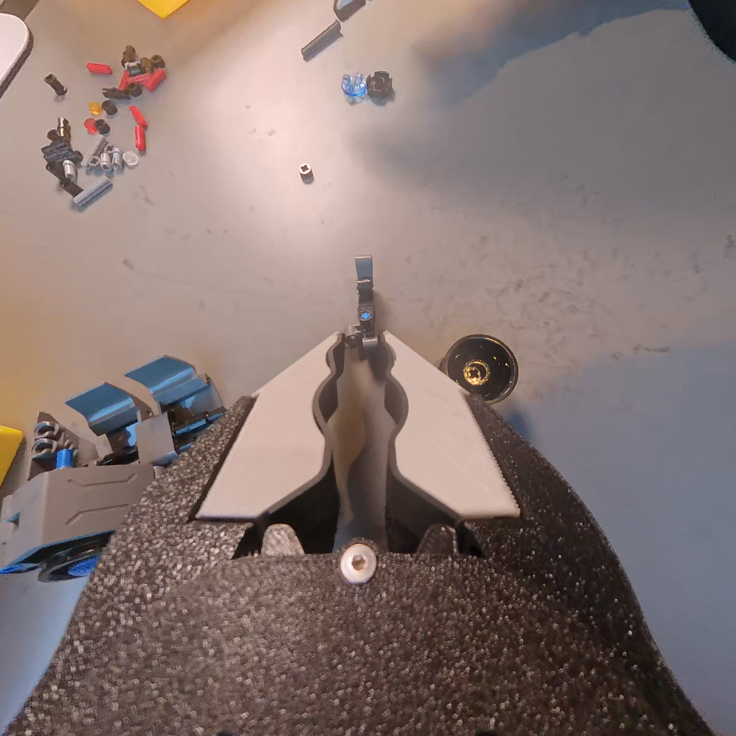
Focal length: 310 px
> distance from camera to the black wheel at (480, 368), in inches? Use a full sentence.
The distance between the lens and the black wheel at (480, 368) is 5.3 in.
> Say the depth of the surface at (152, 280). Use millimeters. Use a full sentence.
The distance from the camera to the surface at (152, 280) is 172 mm.
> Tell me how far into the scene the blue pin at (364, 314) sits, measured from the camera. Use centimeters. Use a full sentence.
The depth of the blue pin at (364, 314) is 14.4 cm.
